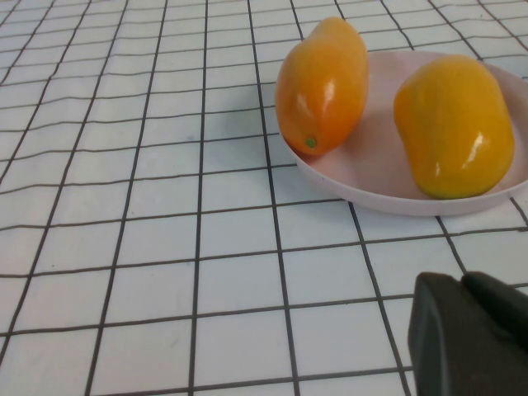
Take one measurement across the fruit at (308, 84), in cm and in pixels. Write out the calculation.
Physical size ≈ 6.2 cm
Opposite edges: (277, 83), (367, 88)
Size in the image = √((367 − 277)² + (88 − 83)²) = 90 px
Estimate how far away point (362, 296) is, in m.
0.262
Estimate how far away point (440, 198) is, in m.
0.290
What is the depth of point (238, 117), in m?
0.400
